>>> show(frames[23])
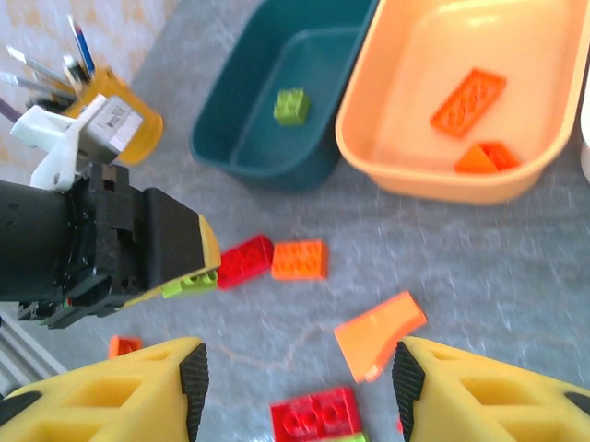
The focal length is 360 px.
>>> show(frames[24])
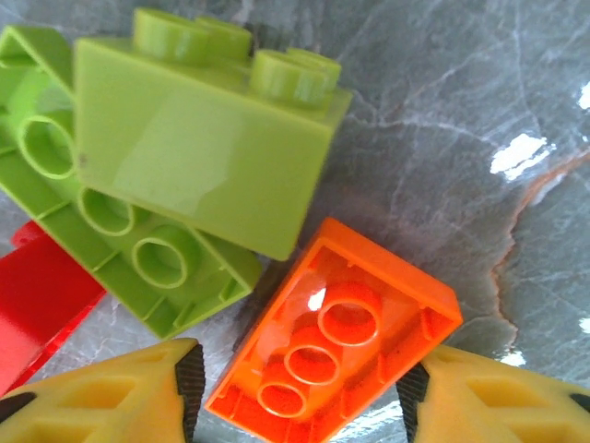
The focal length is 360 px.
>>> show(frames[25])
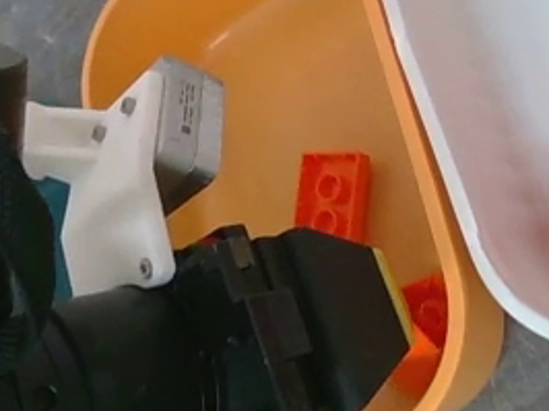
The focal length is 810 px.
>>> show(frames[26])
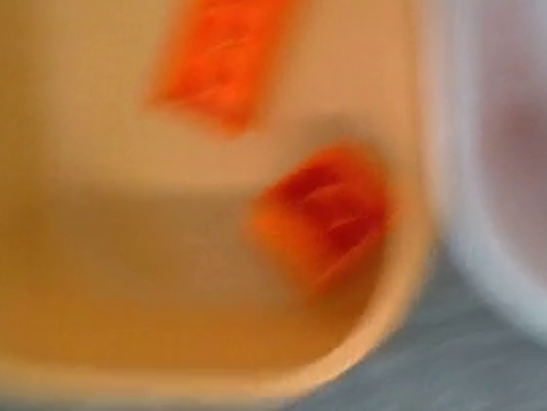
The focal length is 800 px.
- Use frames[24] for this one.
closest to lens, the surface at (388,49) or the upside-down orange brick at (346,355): surface at (388,49)
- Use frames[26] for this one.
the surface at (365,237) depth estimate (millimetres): 229
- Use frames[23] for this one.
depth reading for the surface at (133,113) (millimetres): 227
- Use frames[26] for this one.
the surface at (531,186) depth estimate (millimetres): 223
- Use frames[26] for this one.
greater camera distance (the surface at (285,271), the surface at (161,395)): surface at (285,271)
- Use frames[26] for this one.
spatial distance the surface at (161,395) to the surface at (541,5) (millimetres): 150
